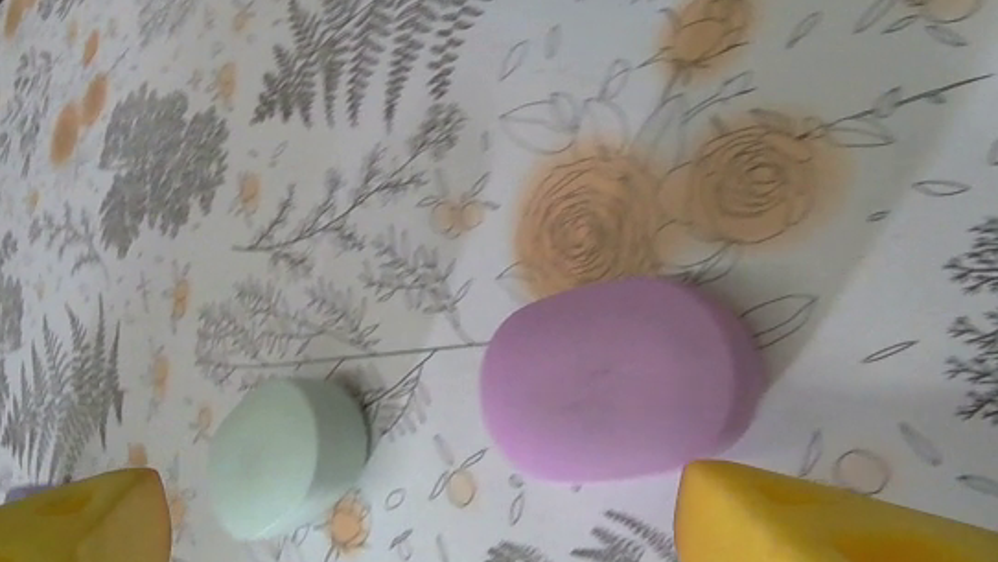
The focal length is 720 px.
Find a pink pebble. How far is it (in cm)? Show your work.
Position in the image: (632, 376)
Edge pixels: (483, 406), (758, 352)
Size in the image = sqrt((758 - 483)^2 + (406 - 352)^2) = 280 px
Actual size ≈ 6.0 cm
Depth = focal length * actual size / size in the image = 720 * 6.0 / 280 = 15.4 cm
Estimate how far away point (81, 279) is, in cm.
39.0
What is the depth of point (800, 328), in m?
0.15
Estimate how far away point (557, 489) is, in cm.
17.8
